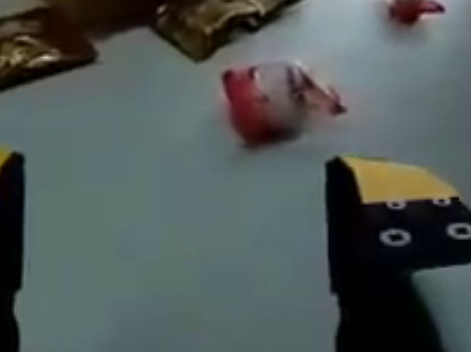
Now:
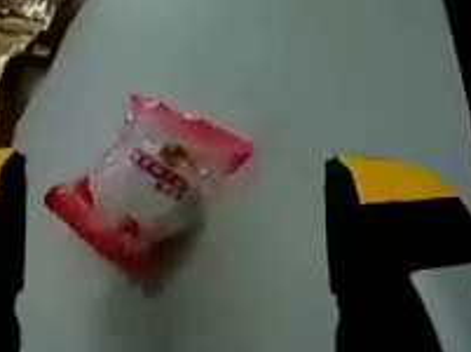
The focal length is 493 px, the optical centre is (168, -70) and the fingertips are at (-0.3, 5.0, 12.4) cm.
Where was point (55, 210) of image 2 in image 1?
[224, 80]
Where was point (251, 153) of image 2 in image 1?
[345, 113]
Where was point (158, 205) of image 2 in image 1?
[285, 102]
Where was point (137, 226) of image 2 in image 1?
[267, 103]
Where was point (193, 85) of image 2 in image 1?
[332, 77]
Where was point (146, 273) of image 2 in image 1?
[254, 136]
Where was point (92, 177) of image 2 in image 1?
[259, 68]
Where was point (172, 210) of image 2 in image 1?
[290, 110]
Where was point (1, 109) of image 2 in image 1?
[215, 36]
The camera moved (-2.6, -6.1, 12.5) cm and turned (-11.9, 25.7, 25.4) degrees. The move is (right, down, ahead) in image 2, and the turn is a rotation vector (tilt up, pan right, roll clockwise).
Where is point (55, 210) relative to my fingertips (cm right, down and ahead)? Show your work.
Match in image 1: (224, 80)
Lens distortion: too large to triangulate
Depth by eye ≈ 14.4 cm
Right of the camera ≈ -3.8 cm
Down from the camera ≈ 9.4 cm
Offset = (right, down, depth) − fingertips = (-3.8, 9.4, 14.4) − (-0.3, 5.0, 12.4) = (-3.5, 4.4, 2.0) cm
Between the fingers? no
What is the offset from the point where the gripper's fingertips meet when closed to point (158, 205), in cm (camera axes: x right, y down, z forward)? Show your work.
Match in image 1: (285, 102)
Lens distortion: too large to triangulate
Depth by eye ≈ 14.1 cm
Right of the camera ≈ -0.3 cm
Down from the camera ≈ 8.8 cm
Offset = (right, down, depth) − fingertips = (-0.3, 8.8, 14.1) − (-0.3, 5.0, 12.4) = (0.0, 3.8, 1.7) cm
Between the fingers? no
